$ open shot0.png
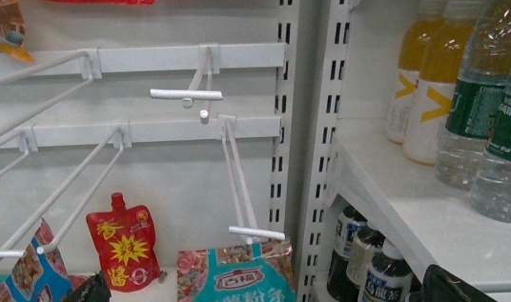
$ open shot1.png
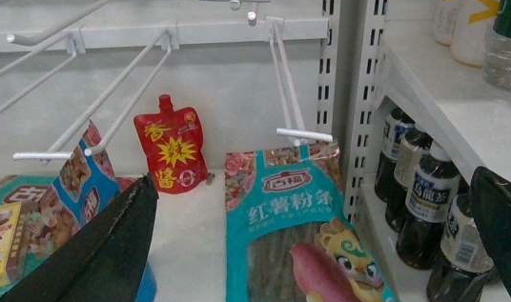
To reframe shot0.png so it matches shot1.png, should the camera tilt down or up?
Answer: down
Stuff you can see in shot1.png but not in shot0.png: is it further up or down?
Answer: down
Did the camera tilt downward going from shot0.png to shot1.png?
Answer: yes
